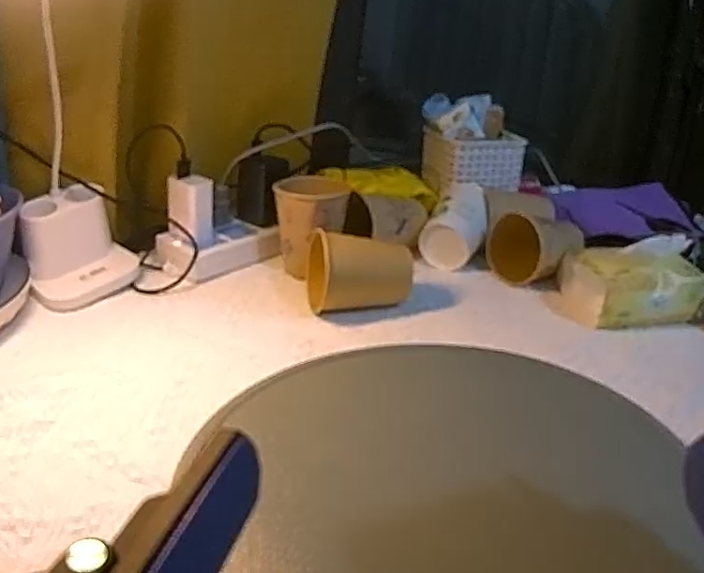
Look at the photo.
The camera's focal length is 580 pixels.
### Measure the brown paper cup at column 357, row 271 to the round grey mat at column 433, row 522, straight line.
0.233 m.

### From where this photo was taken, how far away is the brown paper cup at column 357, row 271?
0.466 m.

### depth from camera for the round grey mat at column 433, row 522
0.279 m.

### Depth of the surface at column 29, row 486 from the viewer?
0.276 m.

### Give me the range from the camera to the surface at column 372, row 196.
0.571 m.

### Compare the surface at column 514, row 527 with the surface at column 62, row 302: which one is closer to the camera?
The surface at column 514, row 527.

